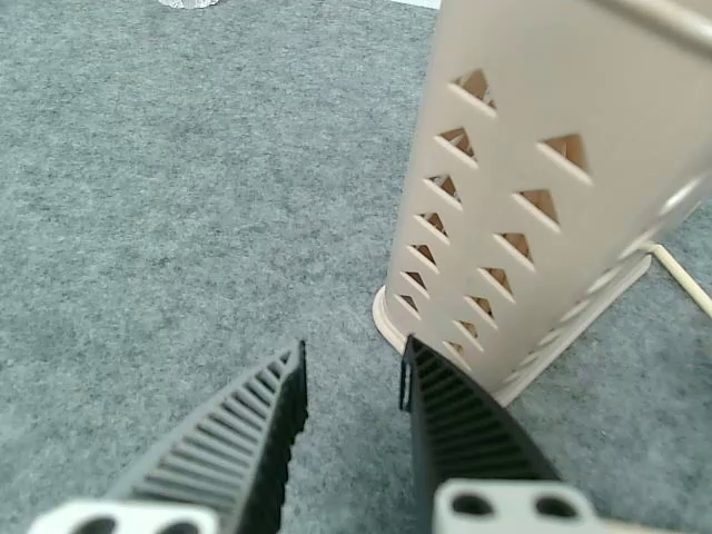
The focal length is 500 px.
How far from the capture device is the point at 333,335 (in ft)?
0.634

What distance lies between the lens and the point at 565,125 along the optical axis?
8.8 centimetres

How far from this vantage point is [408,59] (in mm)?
298

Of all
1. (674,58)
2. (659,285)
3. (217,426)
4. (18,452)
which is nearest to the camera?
(674,58)

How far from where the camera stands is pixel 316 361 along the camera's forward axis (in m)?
0.187

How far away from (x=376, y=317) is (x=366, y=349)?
0.013 metres

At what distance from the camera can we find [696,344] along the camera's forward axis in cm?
21.6

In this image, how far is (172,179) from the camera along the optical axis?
22.6cm

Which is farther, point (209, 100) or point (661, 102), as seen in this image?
point (209, 100)

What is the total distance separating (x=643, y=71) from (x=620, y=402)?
0.158 meters

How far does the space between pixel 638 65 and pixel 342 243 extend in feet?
0.498

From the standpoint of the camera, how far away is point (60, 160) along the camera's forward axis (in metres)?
0.225

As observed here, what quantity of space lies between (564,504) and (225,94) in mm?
245

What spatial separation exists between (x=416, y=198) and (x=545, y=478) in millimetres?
77

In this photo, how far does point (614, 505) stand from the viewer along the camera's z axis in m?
0.172

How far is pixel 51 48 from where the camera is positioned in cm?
26.7

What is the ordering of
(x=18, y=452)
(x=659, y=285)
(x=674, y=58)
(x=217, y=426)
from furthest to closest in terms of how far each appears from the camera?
(x=659, y=285) > (x=18, y=452) > (x=217, y=426) > (x=674, y=58)

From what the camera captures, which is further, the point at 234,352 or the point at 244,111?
the point at 244,111

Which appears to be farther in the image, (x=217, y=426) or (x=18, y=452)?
(x=18, y=452)

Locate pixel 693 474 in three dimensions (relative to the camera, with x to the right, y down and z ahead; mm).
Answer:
(128, 78, 184)

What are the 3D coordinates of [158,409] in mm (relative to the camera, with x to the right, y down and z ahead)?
(-62, 50, 171)

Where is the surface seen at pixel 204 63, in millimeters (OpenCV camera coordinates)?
(-75, -106, 274)

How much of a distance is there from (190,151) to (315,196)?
63 mm
